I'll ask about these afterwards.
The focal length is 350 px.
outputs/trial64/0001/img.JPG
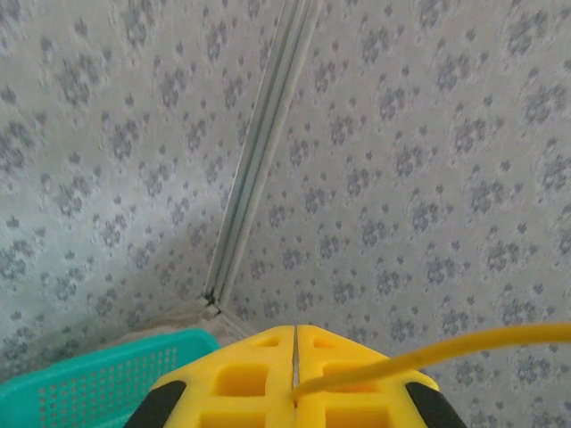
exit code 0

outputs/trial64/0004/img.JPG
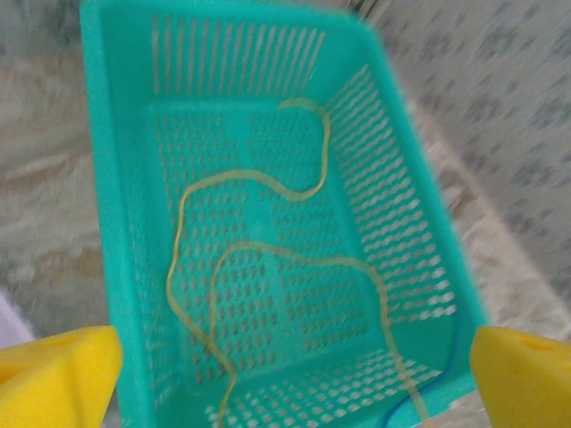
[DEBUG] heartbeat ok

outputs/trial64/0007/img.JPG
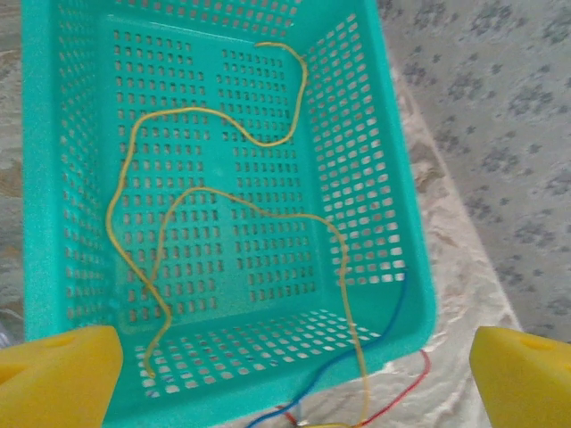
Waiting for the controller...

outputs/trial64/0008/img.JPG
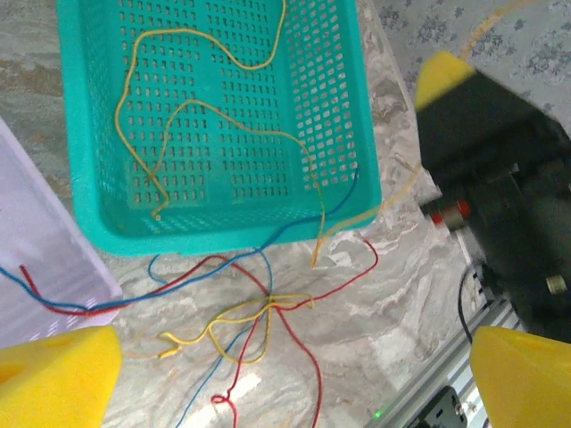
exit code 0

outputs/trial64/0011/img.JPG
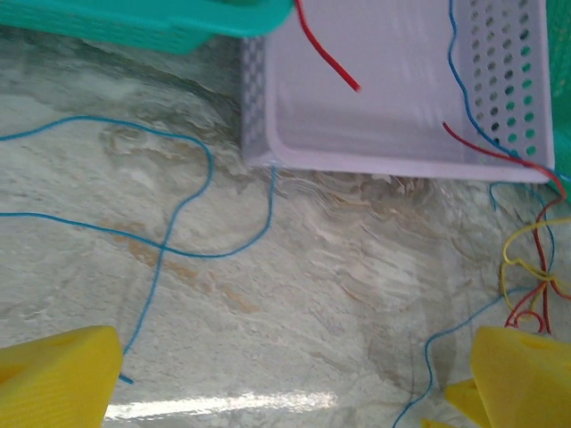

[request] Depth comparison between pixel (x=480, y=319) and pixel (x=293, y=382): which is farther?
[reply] Pixel (x=480, y=319).
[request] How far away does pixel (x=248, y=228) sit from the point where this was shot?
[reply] I'd say 26.5 cm.
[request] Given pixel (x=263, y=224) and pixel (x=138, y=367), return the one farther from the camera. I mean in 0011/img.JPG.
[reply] I'd go with pixel (x=263, y=224).
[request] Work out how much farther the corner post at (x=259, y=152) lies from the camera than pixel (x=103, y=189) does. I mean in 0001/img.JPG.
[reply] 20.0 cm more distance.
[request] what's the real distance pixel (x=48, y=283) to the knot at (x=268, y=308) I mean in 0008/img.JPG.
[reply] Close to 20.8 cm.
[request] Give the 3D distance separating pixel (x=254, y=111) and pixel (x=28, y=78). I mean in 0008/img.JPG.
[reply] About 21.4 cm.
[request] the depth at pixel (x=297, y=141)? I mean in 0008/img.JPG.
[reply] That's 41.6 cm.
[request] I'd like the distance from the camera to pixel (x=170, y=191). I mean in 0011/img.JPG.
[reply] 24.4 cm.
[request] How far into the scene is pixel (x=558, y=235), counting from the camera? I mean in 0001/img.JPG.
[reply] Estimated at 44.3 cm.
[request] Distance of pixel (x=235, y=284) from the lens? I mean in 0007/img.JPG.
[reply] Depth: 30.7 cm.
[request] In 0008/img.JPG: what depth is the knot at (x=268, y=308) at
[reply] 38.8 cm from the camera.
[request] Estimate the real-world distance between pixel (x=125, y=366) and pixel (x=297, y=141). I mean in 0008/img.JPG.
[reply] 29.4 cm or so.
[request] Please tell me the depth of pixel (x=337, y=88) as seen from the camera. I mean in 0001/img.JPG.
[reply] 54.5 cm or so.
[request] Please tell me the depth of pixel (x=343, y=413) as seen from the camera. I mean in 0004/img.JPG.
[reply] It's 22.8 cm away.
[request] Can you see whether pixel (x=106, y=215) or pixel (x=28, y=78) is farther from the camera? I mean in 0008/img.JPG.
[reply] pixel (x=28, y=78)
